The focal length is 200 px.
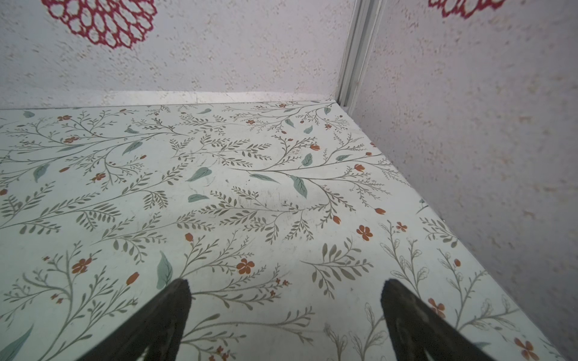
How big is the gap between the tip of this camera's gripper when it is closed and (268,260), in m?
0.098

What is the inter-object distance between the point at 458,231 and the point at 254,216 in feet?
0.906

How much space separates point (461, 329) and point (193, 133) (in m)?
0.379

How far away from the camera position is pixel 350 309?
0.538ft

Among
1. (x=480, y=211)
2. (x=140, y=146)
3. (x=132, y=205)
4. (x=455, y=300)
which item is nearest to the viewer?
(x=455, y=300)

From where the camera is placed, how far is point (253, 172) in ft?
0.888

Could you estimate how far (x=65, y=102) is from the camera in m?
0.375

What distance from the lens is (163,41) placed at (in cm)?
36.9

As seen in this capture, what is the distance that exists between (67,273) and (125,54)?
0.366 m

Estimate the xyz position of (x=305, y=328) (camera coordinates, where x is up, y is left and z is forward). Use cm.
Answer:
(-10.9, -1.3, 15.3)

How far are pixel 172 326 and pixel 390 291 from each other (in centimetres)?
9.3

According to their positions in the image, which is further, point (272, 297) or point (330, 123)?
point (330, 123)

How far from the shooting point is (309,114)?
402mm

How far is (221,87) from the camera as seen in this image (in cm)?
43.8

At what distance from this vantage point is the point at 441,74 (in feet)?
0.927

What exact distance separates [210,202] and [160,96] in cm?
30.6

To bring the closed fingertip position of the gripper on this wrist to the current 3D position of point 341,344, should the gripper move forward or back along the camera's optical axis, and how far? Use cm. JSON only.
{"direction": "forward", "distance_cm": 5.3}

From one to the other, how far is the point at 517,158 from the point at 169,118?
0.478 m

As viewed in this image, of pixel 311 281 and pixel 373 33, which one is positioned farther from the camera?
pixel 373 33

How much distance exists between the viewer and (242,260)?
0.186 m

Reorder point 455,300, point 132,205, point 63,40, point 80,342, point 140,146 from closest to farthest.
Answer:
point 80,342
point 455,300
point 132,205
point 140,146
point 63,40

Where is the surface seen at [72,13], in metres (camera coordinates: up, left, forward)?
(0.243, 0.344, 0.321)

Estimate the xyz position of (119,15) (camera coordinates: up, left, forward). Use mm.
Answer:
(251, 281, 336)

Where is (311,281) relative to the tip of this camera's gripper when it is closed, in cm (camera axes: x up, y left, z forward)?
(-3.6, -2.2, 8.4)

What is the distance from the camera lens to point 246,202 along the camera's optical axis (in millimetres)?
235

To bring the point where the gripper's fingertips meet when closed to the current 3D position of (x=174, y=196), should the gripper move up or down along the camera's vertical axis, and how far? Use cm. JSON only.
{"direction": "up", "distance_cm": 2.9}

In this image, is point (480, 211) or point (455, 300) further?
point (480, 211)
